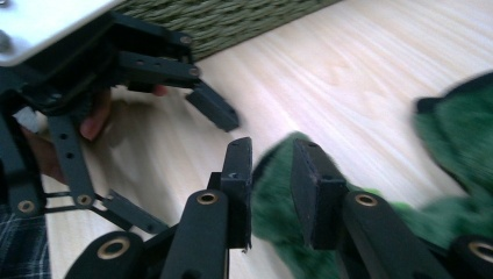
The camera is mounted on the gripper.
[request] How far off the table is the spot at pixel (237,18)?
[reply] Roughly 2.8 cm.
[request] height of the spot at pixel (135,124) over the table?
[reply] Roughly 0.0 cm.
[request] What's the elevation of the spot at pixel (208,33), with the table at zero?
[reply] Roughly 2.5 cm.
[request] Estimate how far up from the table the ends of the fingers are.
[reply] Roughly 6.0 cm.
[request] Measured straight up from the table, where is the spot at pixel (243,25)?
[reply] Roughly 1.9 cm.
